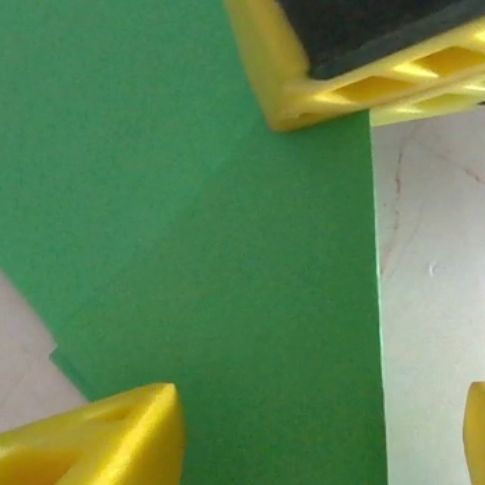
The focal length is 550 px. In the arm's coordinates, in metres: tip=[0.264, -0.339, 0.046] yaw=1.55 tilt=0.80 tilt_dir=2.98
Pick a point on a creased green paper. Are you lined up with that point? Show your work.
Creased green paper: pixel (77, 112)
Spot straight below the gripper: (309, 410)
Offset right in the image ≈ -0.054 m
Offset up in the image ≈ 0.067 m
Image right, in the arm's axes = (cos(yaw), sin(yaw)) = (cos(1.55), sin(1.55)) = (0.021, 1.000)
Image up, in the arm's axes = (-sin(yaw), cos(yaw)) = (-1.000, 0.021)
Move = offset right * image right + offset up * image up = -0.054 * (0.021, 1.000) + 0.067 * (-1.000, 0.021) = (-0.068, -0.053) m
Goal = tip + move = (0.264, -0.339) + (-0.068, -0.053) = (0.196, -0.392) m
Distance to move = sqrt((-0.068)^2 + (-0.053)^2) = 0.086 m
Lined up (within 0.02 m)? 0.086 >= 0.02, so no
